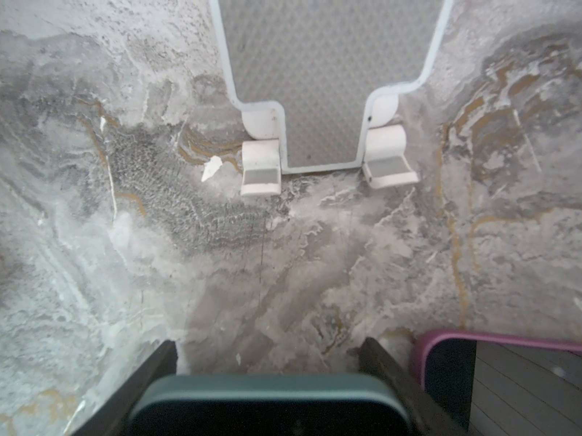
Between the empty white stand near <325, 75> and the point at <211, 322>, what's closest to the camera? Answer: The empty white stand near <325, 75>.
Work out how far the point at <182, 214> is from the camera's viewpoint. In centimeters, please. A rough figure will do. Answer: 11 cm.
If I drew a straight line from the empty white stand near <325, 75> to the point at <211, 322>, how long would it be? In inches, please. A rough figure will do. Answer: 4 in.
